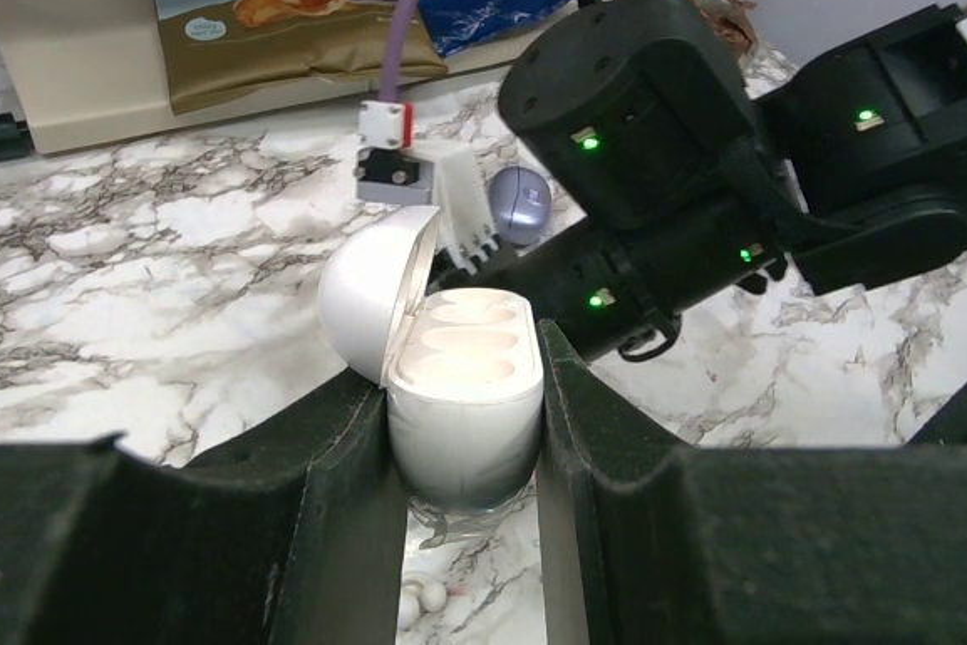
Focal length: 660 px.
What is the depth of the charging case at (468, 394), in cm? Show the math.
Physical size ≈ 4.6 cm
Endpoints: (376, 223), (519, 489)
Apparent size = √((519 − 376)² + (489 − 223)²) = 302 px
Depth = focal length × physical size ÷ apparent size = 660 × 4.6 ÷ 302 = 10.1 cm
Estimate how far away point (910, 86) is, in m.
0.208
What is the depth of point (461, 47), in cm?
53.2
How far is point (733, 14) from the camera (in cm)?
51.9
